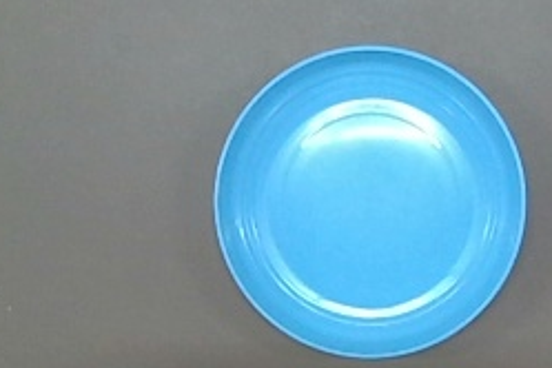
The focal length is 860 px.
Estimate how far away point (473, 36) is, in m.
0.556
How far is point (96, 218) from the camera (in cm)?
57.0
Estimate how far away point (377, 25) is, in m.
0.556
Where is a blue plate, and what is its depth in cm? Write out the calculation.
Pixel: (371, 187)
Edge pixels: (370, 47), (370, 358)
Size in pixels = 358 - 47 = 311 px
Real size ≈ 19.8 cm
Depth = focal length × real size / size in pixels = 860 × 19.8 / 311 = 54.8 cm
